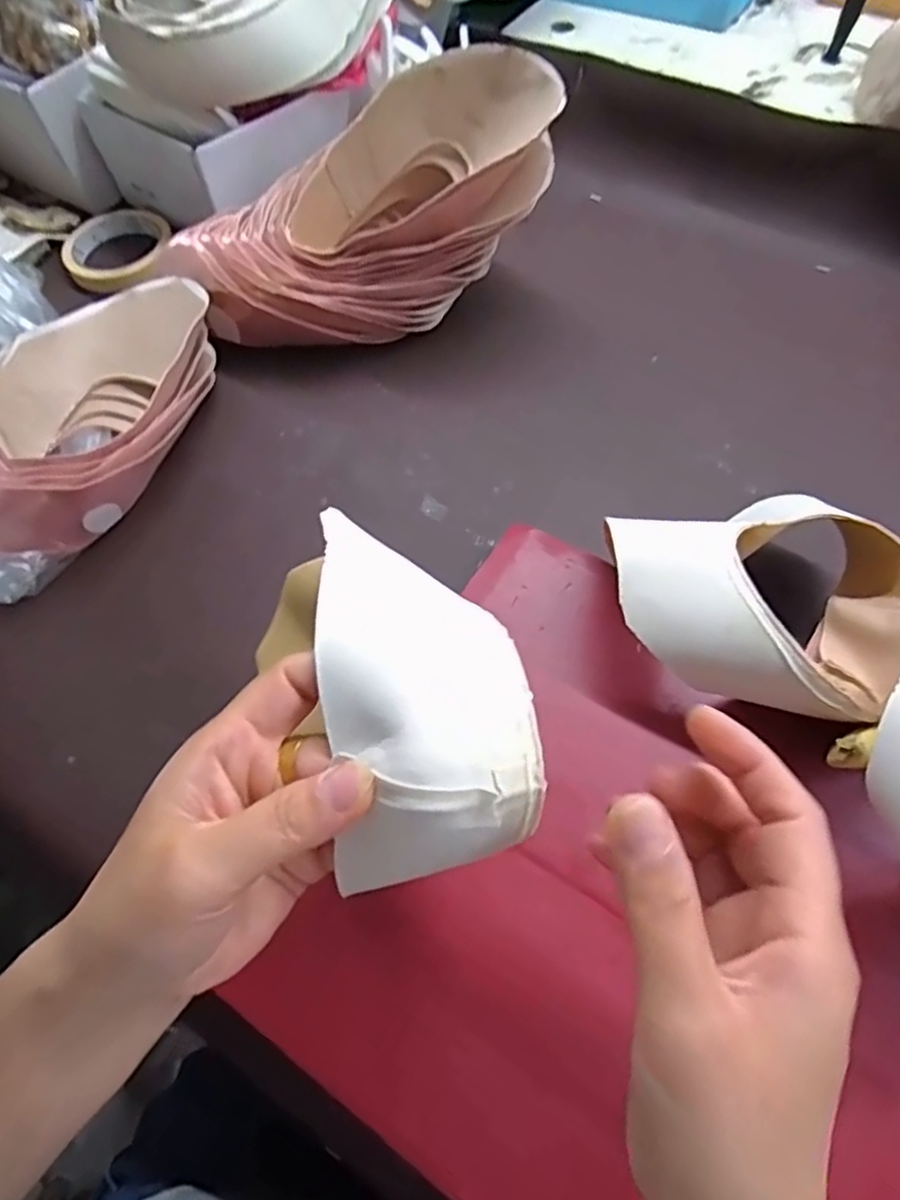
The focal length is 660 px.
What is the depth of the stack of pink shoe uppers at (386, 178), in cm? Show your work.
Endpoints: (219, 337), (564, 86)
Physical size: about 31.5 cm
Size in pixels = sqrt((564 - 219)^2 + (337 - 86)^2) = 427 px
Depth = focal length * physical size / size in pixels = 660 * 31.5 / 427 = 48.7 cm
